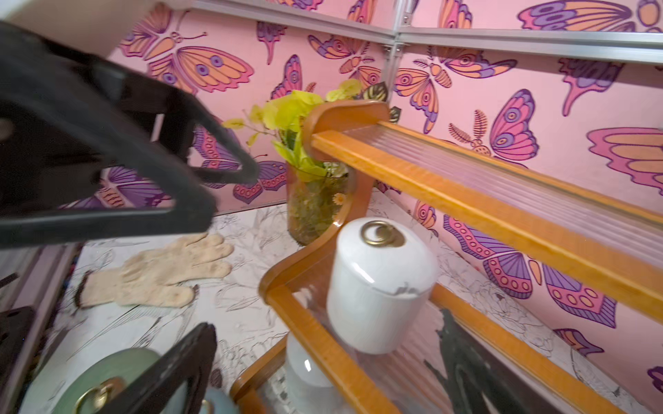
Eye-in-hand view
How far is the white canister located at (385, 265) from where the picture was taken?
The depth is 151 mm.
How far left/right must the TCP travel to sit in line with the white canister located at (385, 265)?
That's 38 mm right.
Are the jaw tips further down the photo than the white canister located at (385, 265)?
Yes.
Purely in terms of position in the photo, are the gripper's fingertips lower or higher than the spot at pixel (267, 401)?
In the photo, the gripper's fingertips appear higher than the spot at pixel (267, 401).
